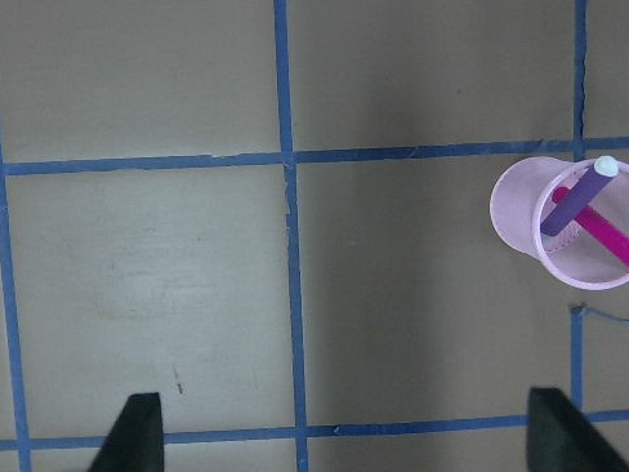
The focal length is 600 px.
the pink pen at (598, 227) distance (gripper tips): 13 in.
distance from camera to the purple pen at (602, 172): 15 in.
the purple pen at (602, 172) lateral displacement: Right 7 in.
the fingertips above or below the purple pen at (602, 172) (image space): Below.
